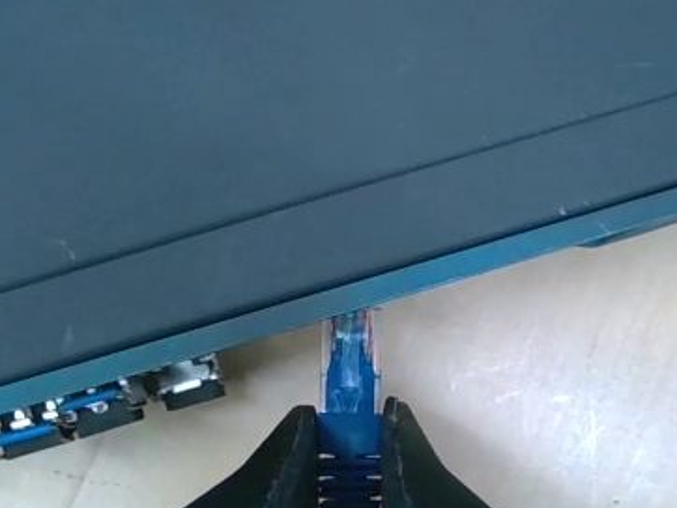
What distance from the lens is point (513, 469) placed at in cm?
17.3

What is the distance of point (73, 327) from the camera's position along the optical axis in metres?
0.137

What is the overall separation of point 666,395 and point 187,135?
0.126m

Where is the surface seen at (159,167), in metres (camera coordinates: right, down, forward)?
(-0.033, -0.016, 0.140)

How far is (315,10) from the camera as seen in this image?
0.471ft

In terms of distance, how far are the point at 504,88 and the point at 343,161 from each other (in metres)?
0.033

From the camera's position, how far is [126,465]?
0.576 feet

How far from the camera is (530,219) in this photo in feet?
0.450

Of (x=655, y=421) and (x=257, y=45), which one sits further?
(x=655, y=421)

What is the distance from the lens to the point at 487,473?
17.3 centimetres

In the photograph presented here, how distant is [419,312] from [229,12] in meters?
0.080

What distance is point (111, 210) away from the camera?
0.139 metres

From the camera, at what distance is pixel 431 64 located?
5.57 inches

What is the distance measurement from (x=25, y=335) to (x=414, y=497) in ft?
0.269

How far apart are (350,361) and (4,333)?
6.3 cm

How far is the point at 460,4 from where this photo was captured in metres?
0.143

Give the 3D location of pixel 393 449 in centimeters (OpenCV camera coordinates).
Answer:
(0.9, 3.0, 11.2)

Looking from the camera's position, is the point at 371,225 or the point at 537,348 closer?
the point at 371,225

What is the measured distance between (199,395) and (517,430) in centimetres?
7.6

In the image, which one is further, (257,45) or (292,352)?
(292,352)

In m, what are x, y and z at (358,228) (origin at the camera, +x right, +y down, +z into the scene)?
(0.004, -0.004, 0.139)
